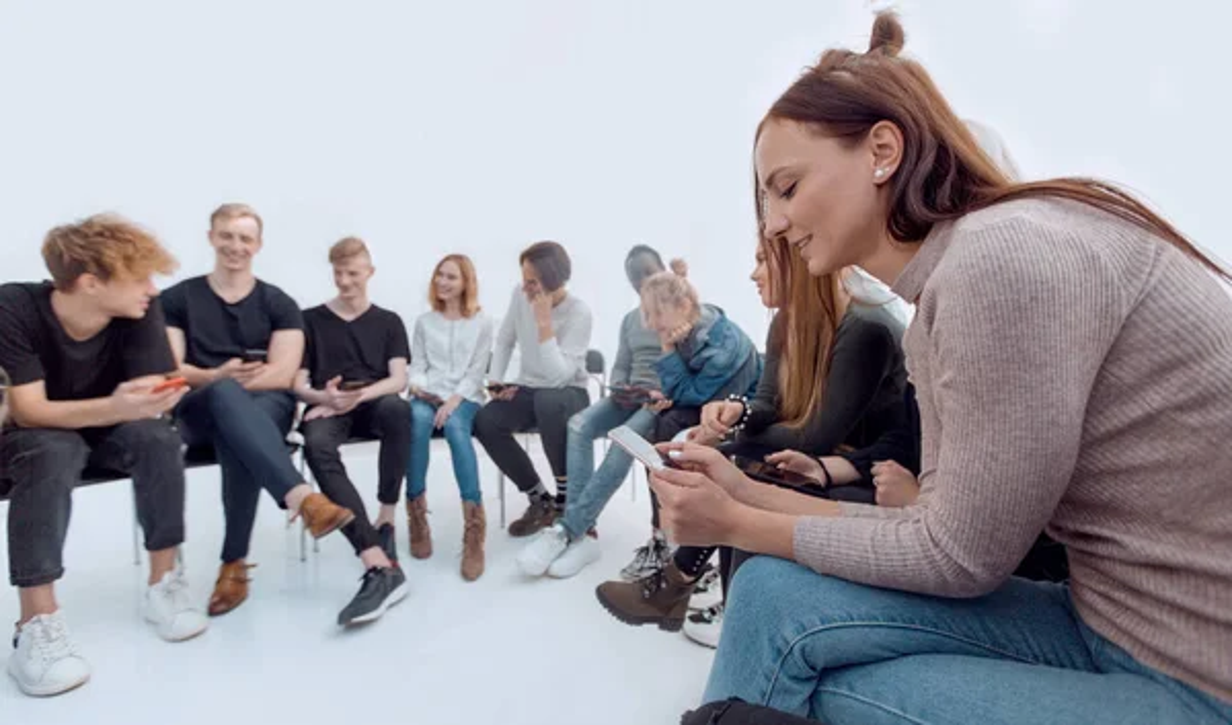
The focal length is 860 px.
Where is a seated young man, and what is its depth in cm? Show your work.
Position in the image: (241, 389)
Opposite edges: (220, 208), (245, 598)
Size in the image = √((245 - 220)² + (598 - 208)²) = 391 px
True size ≈ 108.4 cm
Depth = focal length × true size / size in the image = 860 × 108.4 / 391 = 238.4 cm
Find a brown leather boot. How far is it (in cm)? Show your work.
Position in the image: (649, 598)
Opposite edges: (600, 600), (690, 594)
Size in the image = √((690 - 600)² + (600 - 594)²) = 90 px
True size ≈ 21.5 cm
Depth = focal length × true size / size in the image = 860 × 21.5 / 90 = 205.4 cm
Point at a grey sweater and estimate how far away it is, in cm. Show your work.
Position in the image: (1066, 430)
Opposite edges: (1005, 204), (1140, 660)
Size in the image = √((1140 - 1005)² + (660 - 204)²) = 476 px
True size ≈ 45.6 cm
Depth = focal length × true size / size in the image = 860 × 45.6 / 476 = 82.4 cm
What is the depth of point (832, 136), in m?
1.000
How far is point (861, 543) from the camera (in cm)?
92.7
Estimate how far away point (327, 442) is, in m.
2.352
